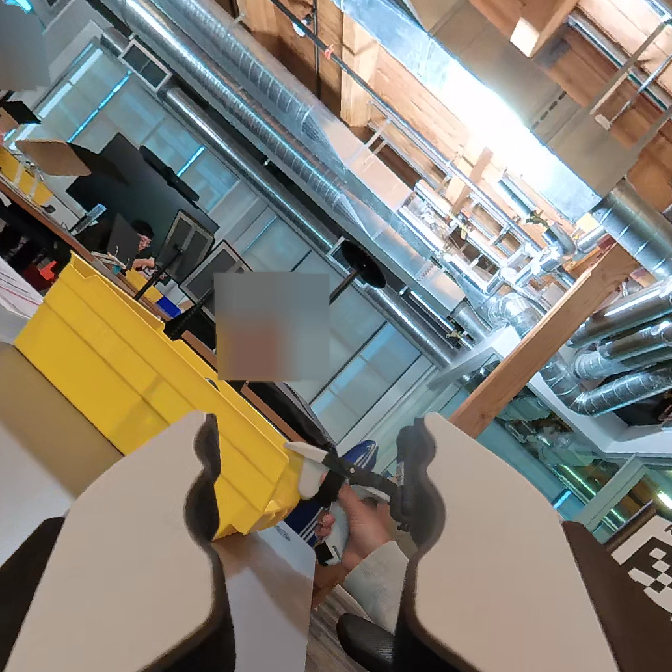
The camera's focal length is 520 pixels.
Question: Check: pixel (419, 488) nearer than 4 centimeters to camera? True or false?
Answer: false

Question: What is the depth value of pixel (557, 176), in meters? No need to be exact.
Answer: approximately 2.88 meters

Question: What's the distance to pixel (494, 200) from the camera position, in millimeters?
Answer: approximately 4515 millimeters

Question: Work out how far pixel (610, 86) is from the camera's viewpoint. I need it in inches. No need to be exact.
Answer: approximately 118 inches

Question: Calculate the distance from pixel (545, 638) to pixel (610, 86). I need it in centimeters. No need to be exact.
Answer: approximately 343 centimeters

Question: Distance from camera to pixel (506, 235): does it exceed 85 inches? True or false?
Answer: true

